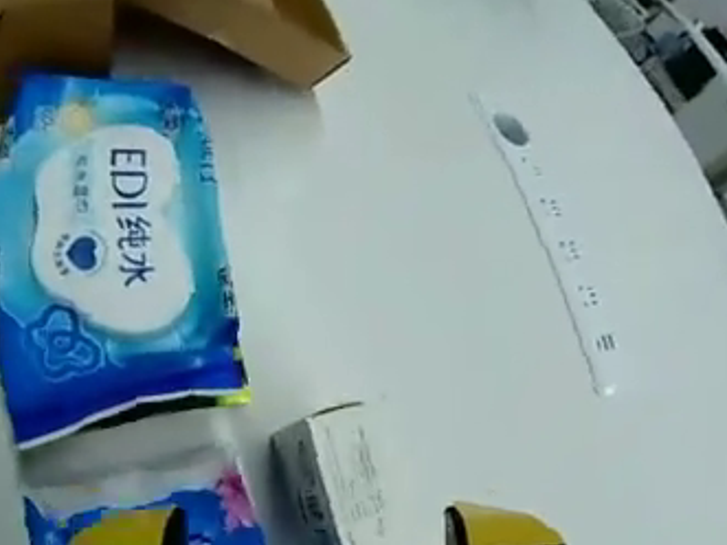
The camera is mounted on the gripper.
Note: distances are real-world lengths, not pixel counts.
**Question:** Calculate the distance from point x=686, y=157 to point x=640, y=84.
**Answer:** about 16.2 cm

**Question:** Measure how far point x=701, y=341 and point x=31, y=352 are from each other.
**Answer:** about 60.6 cm

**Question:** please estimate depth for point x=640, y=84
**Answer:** about 71.3 cm

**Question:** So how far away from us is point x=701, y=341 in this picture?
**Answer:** about 43.5 cm

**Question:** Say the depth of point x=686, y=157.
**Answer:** about 66.6 cm

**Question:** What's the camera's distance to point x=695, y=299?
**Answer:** about 46.2 cm

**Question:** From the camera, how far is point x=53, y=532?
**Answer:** about 12.4 cm

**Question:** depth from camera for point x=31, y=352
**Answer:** about 14.5 cm

